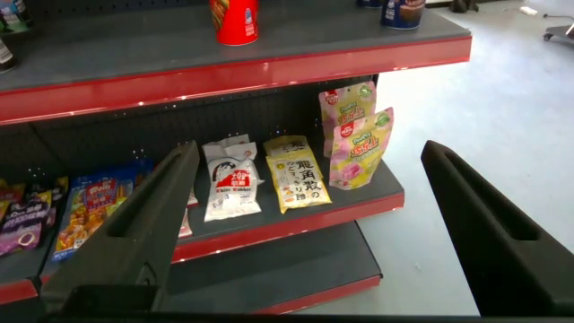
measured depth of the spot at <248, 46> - 44.3 cm
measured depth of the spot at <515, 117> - 208.2 cm
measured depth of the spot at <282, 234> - 73.7 cm
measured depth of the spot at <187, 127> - 83.8 cm
